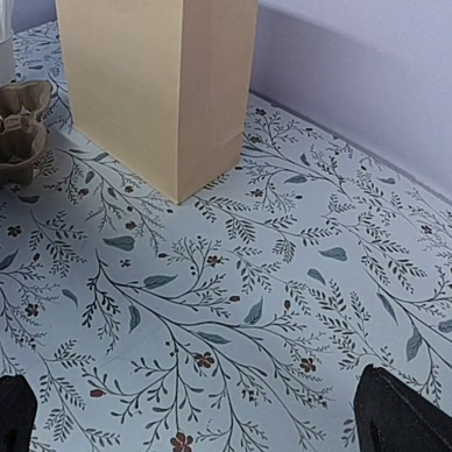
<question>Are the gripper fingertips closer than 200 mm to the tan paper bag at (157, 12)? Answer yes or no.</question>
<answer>no</answer>
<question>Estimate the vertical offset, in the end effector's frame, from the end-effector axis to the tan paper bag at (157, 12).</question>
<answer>up by 96 mm</answer>
